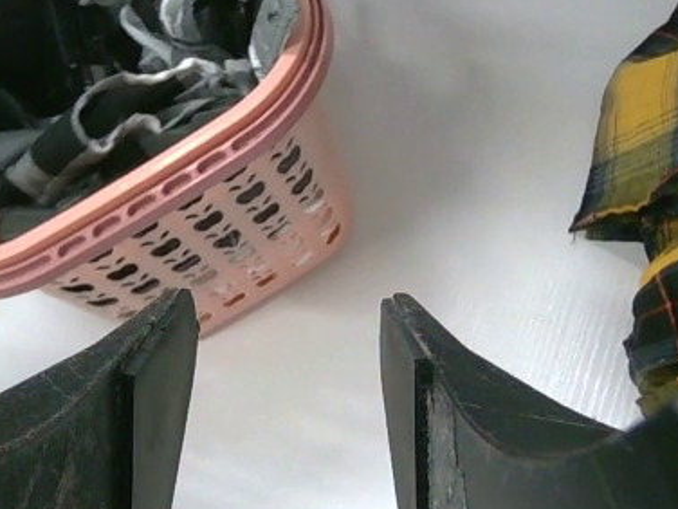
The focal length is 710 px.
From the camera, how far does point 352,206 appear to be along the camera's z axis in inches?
16.69

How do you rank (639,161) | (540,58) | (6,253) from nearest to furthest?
1. (6,253)
2. (639,161)
3. (540,58)

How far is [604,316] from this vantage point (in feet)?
1.207

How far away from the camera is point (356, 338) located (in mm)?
396

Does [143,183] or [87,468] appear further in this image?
[143,183]

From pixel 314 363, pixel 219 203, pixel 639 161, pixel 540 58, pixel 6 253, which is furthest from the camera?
pixel 540 58

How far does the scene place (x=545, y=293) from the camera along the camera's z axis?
380mm

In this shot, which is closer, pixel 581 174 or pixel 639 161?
pixel 639 161

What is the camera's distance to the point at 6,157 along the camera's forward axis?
308mm

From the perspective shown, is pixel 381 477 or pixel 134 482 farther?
pixel 381 477

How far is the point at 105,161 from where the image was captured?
0.293 meters

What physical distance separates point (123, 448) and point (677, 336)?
0.293 m

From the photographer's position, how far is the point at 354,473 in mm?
368

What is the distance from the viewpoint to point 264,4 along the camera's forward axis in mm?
291

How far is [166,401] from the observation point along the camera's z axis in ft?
0.404

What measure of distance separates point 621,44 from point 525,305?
0.179 m

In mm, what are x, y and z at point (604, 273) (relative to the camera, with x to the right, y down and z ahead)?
(139, 10, 377)

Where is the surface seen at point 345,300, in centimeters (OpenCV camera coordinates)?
(0.3, 2.6, 40.7)

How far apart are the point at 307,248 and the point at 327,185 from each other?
0.047 metres

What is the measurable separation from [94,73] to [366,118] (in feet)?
0.603

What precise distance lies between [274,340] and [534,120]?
0.201 m

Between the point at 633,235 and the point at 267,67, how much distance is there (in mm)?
214

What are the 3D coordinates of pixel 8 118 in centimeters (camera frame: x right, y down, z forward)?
(-14.9, -6.1, 31.0)
